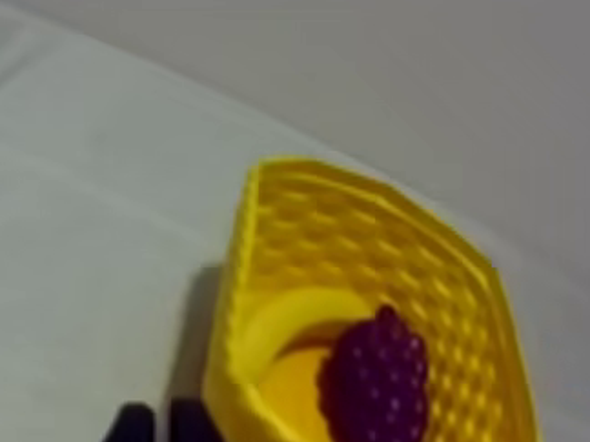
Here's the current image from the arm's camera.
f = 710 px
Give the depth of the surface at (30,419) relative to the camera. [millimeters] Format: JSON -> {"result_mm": 329}
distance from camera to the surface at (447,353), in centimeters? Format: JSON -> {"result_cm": 44.2}
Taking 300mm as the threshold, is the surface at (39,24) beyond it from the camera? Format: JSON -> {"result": true}
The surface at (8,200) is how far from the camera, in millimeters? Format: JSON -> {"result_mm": 435}
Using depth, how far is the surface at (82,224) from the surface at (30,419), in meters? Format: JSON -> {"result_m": 0.155}
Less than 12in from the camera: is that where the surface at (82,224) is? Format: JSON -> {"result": false}
